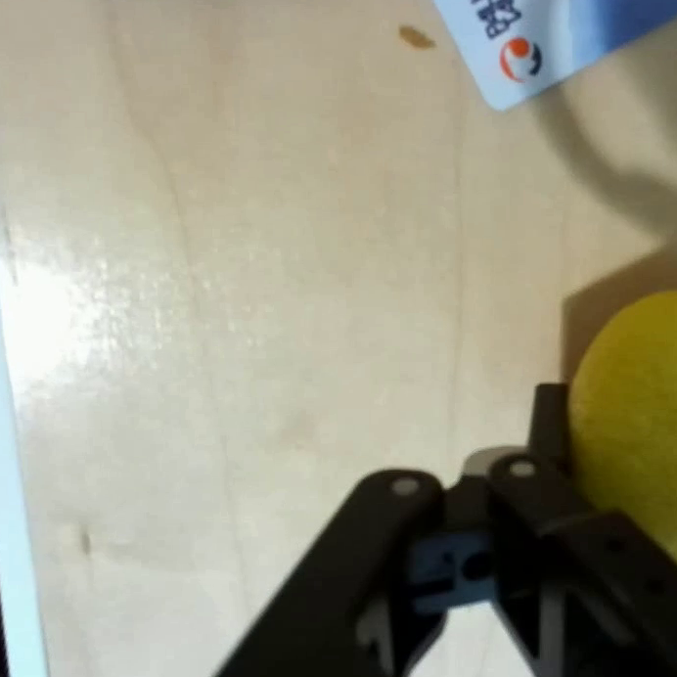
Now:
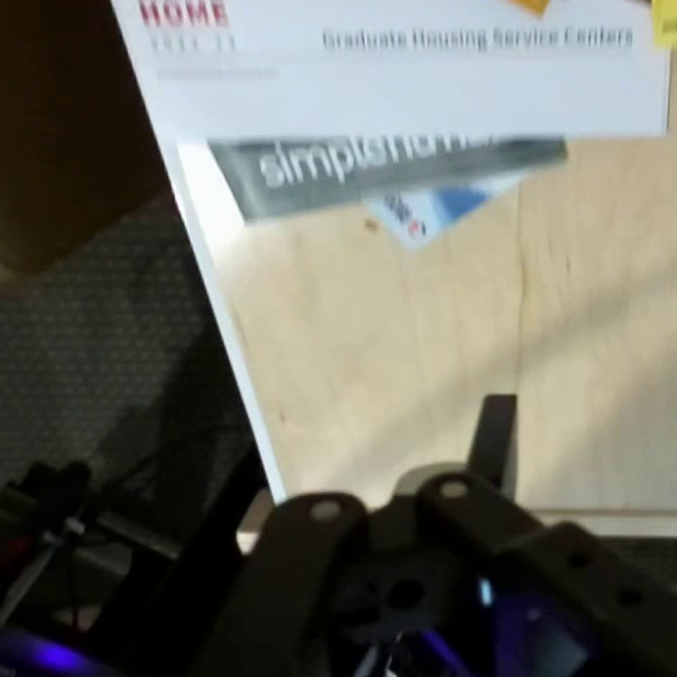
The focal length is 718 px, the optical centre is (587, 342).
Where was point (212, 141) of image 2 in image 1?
out of view
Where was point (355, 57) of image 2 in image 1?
out of view
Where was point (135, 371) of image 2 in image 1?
out of view
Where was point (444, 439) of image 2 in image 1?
hidden
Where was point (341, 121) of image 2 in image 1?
out of view
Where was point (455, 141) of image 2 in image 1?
out of view
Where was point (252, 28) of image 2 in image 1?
out of view
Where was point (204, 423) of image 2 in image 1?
out of view
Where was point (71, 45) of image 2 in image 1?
out of view
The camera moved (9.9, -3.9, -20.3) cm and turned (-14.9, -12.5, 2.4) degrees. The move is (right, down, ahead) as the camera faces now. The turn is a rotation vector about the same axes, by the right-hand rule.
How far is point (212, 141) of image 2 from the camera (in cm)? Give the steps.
Match in image 1: out of view, so can't triangulate
Depth by eye ≈ 31.2 cm
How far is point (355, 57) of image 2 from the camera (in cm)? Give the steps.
Match in image 1: out of view, so can't triangulate
Depth by eye ≈ 29.1 cm
